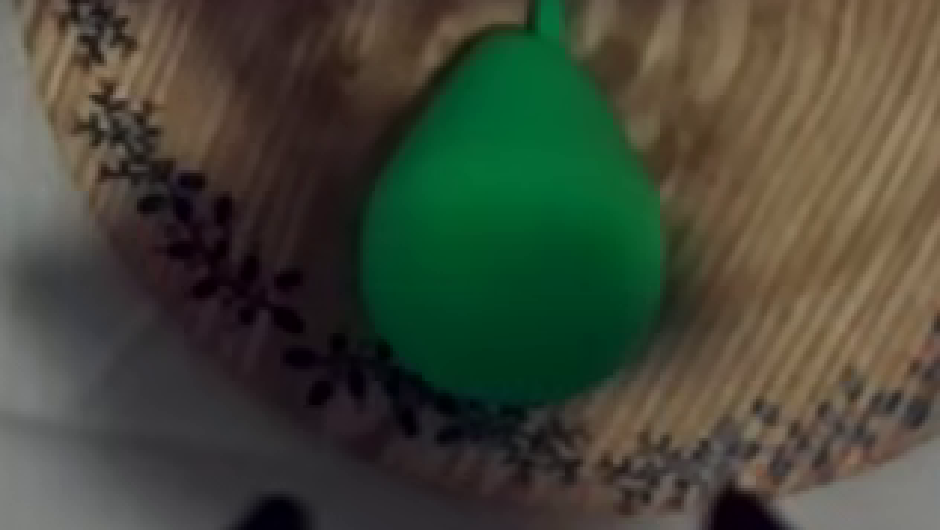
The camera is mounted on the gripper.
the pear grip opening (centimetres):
6.2
